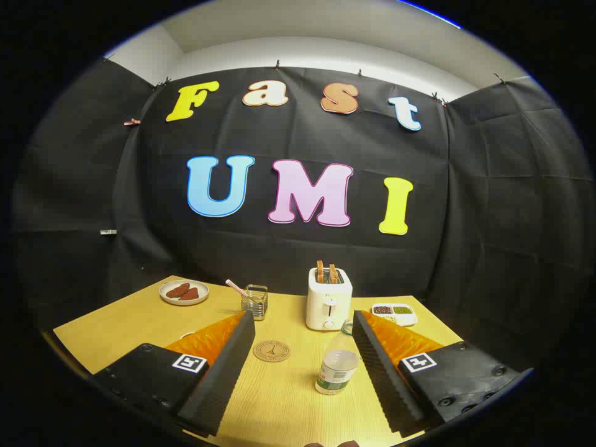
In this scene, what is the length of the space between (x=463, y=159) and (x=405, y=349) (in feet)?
3.79

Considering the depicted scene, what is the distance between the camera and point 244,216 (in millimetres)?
830

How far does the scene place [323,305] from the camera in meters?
0.49

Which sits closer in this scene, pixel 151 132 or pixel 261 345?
pixel 261 345

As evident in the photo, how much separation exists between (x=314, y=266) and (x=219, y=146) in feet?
2.44

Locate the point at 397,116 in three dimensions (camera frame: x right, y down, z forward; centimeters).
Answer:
(49.7, -63.9, 81.4)

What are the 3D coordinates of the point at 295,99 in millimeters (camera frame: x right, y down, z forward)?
(-18, -689, 811)

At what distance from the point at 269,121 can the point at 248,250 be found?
66.8 centimetres

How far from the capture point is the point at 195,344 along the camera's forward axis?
0.09 m

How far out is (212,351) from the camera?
3.20 inches

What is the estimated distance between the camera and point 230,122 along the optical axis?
2.686ft

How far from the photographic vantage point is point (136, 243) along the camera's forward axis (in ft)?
2.71

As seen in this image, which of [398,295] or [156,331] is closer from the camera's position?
[156,331]

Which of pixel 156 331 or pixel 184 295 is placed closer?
pixel 156 331

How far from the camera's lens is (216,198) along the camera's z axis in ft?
2.72

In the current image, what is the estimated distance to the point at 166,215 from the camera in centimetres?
83.9

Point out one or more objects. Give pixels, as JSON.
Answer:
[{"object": "wooden tabletop", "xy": [115, 329]}]

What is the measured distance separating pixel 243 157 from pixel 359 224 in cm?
60.0
